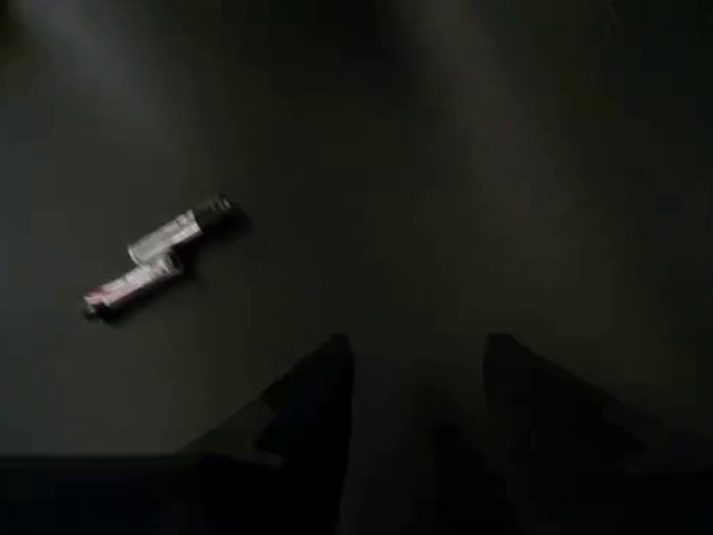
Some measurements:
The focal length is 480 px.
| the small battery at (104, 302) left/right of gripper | left |
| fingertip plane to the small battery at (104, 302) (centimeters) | 6.9 |
